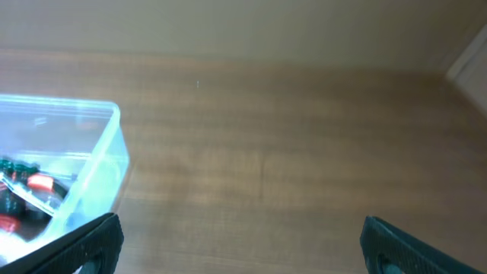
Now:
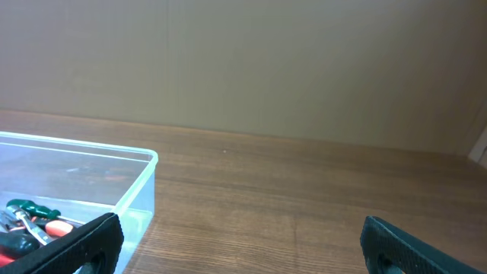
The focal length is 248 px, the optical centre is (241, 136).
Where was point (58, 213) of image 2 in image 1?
[37, 167]
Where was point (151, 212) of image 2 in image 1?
[126, 159]
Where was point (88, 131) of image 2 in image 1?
[48, 67]
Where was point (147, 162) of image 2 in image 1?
[108, 118]
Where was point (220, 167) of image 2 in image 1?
[193, 102]
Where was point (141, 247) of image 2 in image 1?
[122, 191]
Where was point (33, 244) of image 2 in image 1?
[18, 203]
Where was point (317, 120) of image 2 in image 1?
[296, 41]
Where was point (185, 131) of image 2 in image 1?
[155, 60]
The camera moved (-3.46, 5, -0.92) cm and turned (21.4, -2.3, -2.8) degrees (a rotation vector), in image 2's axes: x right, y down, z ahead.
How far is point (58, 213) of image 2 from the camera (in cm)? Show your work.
Same point in image 1: (37, 167)
Lens distortion: small
With the camera's turn undone = (37, 167) rotated by (-21.4, 2.3, 2.8) degrees = (27, 256)
Parallax in y = 256 − 213 = 43 px
Pixels from centre = 256 − 136 = 120 px
Depth = (focal length × move down − pixels from centre × move ahead) / parallax = (248 × 5 − 120 × (-0.92)) / 43 = (1240 − (-110.4)) / 43 = 1350.4 / 43 = 31.4 cm
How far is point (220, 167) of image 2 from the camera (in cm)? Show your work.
Same point in image 1: (193, 102)
Lens distortion: small
With the camera's turn undone = (193, 102) rotated by (-21.4, 2.3, 2.8) degrees = (202, 194)
Parallax in y = 194 − 167 = 27 px
Pixels from centre = 194 − 136 = 58 px
Depth = (focal length × move down − pixels from centre × move ahead) / parallax = (248 × 5 − 58 × (-0.92)) / 27 = (1240 − (-53.36)) / 27 = 1293.36 / 27 = 47.9 cm
